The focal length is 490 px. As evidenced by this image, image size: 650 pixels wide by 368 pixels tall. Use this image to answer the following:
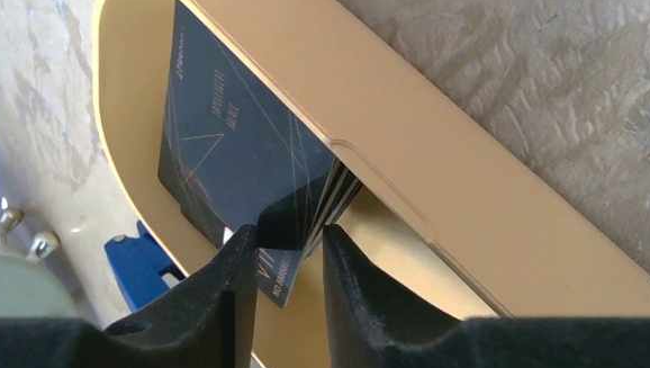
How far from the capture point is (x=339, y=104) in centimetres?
9.9

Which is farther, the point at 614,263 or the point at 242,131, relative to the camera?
the point at 242,131

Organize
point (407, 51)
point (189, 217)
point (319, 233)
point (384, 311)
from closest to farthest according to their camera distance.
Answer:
point (384, 311), point (407, 51), point (319, 233), point (189, 217)

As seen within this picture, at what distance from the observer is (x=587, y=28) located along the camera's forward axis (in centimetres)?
9.5

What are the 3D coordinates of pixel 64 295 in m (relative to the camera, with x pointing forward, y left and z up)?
(0.500, 0.277, -0.118)

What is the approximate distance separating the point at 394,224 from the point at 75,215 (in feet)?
1.161

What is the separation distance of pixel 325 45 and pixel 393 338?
67 mm

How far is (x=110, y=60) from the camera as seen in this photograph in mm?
145

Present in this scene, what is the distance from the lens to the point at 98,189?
334 mm

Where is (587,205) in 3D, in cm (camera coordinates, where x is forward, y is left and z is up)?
(11.1, -5.8, -0.5)

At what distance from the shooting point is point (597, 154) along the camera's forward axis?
0.344 ft

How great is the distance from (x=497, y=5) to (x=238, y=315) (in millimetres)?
84

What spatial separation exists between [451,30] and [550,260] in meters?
0.055

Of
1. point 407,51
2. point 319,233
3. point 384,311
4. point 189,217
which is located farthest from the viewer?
point 189,217

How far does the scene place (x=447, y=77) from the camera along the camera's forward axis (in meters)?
0.119

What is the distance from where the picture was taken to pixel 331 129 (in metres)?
0.094

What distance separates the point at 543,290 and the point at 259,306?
105 mm

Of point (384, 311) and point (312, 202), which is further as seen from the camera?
point (312, 202)

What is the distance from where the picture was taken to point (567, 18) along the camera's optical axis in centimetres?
9.7

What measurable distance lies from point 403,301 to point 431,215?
0.054 ft

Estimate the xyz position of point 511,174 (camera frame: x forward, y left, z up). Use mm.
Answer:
(106, -39, 2)

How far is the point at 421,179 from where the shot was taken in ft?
0.313

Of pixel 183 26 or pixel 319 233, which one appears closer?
pixel 183 26
